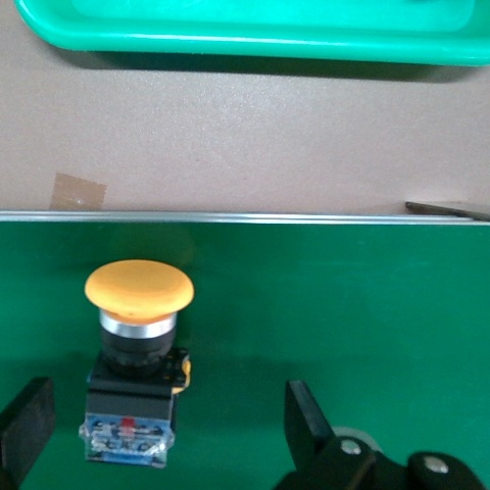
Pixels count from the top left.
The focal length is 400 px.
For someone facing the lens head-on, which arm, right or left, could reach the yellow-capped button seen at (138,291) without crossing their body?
right
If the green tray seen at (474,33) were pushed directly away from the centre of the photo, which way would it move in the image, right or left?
right
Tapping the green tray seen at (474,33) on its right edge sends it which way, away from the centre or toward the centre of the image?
toward the centre
